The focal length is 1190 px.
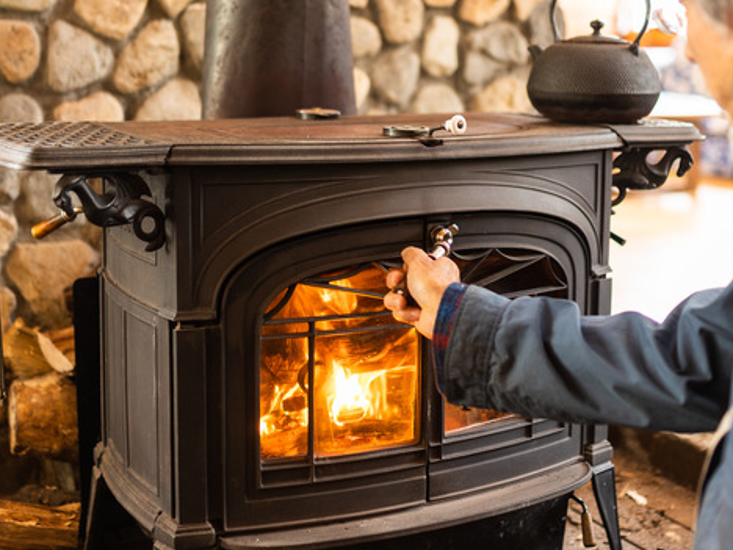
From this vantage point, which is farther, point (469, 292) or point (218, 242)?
point (218, 242)

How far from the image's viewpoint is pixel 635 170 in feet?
7.73

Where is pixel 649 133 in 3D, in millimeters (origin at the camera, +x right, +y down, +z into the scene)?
(543, -271, 2268)

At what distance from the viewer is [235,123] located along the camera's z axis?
7.39ft

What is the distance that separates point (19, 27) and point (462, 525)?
4.57 ft

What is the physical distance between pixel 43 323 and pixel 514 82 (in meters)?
1.32

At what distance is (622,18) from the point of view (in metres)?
3.80

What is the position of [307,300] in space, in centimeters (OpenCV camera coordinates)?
(-10, 4, 213)

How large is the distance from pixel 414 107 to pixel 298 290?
995 mm

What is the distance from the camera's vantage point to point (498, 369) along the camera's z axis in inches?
61.5

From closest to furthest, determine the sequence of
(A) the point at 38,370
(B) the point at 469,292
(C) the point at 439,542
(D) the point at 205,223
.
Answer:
(B) the point at 469,292
(D) the point at 205,223
(C) the point at 439,542
(A) the point at 38,370

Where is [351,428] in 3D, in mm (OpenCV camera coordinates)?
(-27, 281, 2184)

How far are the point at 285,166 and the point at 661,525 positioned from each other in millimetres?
1383

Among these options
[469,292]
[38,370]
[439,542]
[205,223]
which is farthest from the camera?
[38,370]

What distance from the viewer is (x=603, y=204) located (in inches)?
90.6

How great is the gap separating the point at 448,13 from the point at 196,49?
2.15 ft

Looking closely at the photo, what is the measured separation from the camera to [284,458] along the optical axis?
2.06m

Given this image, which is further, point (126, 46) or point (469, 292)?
point (126, 46)

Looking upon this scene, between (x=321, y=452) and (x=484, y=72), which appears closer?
(x=321, y=452)

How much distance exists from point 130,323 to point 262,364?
245 millimetres

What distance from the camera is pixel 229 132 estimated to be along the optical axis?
205 centimetres

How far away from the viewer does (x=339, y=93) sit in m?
2.48

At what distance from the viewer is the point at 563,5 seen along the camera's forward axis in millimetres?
3175
